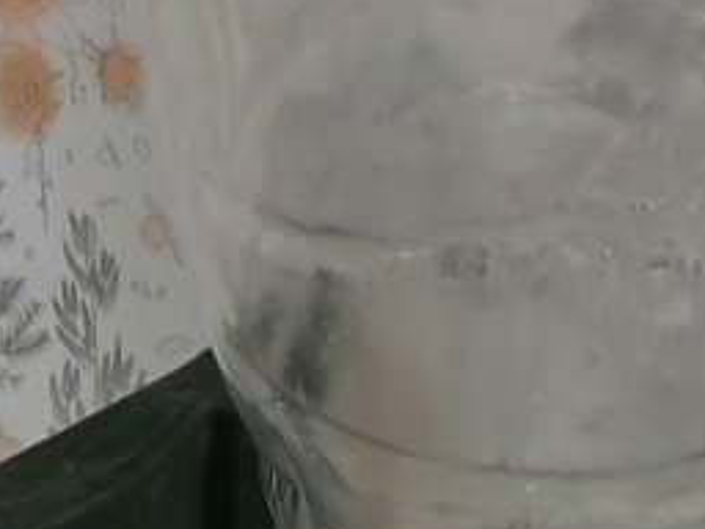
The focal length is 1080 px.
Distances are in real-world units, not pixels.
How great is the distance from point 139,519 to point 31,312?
0.298m

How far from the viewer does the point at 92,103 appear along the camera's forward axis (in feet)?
1.135

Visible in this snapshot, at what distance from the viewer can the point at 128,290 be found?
0.353 m

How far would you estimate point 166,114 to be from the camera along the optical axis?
33.3 cm

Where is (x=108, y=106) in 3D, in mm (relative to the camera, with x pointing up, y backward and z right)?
(49, -343, -73)

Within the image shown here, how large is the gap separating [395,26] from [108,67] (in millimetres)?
103

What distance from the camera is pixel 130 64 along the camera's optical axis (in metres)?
0.337

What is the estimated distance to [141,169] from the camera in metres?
0.342

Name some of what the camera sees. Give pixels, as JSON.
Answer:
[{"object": "clear plain bottle", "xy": [563, 199]}]

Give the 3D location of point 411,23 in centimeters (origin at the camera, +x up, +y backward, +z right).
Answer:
(6.3, -28.0, 1.6)

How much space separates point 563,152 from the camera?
273mm

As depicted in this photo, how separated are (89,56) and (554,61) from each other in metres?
0.150

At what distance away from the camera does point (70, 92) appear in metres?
0.349

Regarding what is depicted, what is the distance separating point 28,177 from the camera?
0.362m
